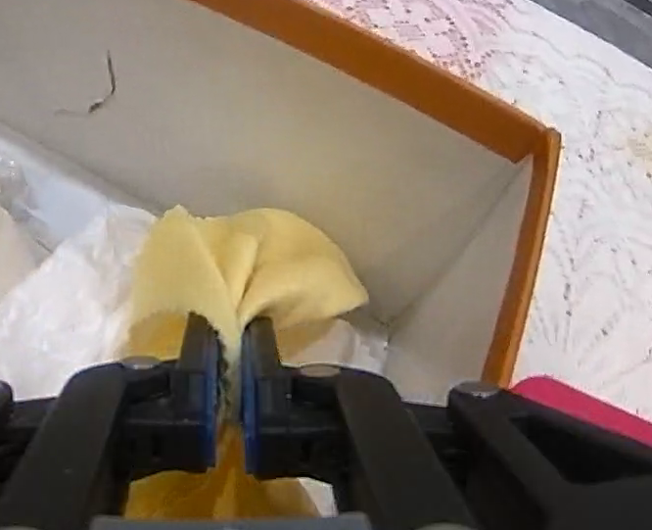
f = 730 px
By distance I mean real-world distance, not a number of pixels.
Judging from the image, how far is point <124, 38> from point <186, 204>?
2.6 inches
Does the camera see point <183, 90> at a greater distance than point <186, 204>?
No
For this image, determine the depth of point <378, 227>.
8.6 inches
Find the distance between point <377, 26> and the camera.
13.6 inches
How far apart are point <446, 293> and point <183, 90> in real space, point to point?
3.7 inches
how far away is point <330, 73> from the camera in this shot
7.1 inches
